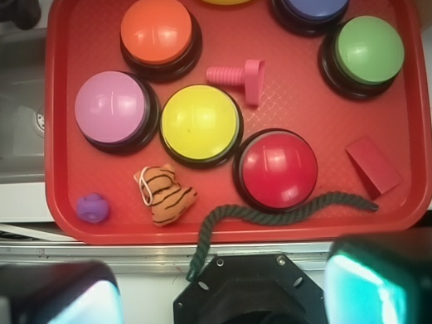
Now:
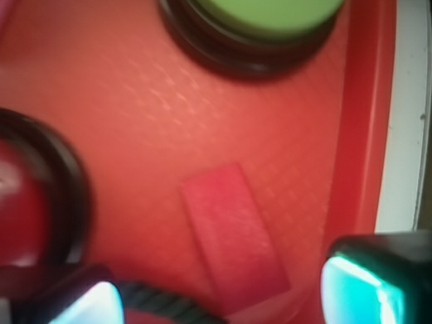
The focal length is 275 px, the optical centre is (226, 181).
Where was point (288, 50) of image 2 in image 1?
[383, 86]
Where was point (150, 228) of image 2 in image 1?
[337, 169]
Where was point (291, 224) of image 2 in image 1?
[395, 159]
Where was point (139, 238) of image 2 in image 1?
[333, 174]
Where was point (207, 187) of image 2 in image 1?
[358, 148]
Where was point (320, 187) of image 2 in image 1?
[404, 141]
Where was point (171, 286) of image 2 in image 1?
[349, 192]
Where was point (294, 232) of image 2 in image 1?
[397, 162]
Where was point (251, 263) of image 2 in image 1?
[384, 175]
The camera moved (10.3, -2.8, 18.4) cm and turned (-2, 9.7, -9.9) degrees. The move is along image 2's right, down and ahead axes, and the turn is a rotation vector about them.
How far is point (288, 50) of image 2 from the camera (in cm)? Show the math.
Same point in image 1: (383, 86)
Lens distortion: too large to triangulate
Estimated depth ≈ 11.2 cm
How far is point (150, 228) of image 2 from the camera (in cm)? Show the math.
Same point in image 1: (337, 169)
Lens distortion: small
Without the rotation = (337, 169) rotated by (2, -9.7, 9.9) degrees = (287, 175)
Disparity in x = 287 - 150 = 137 px
Pixels from centre = 287 - 226 = 61 px
Depth = (focal length × move right - pixels from centre × move ahead) / disparity = (275 × 10.3 - 61 × 18.4) / 137 = (2832.5 - 1122.4) / 137 = 1710.1 / 137 = 12.5 cm
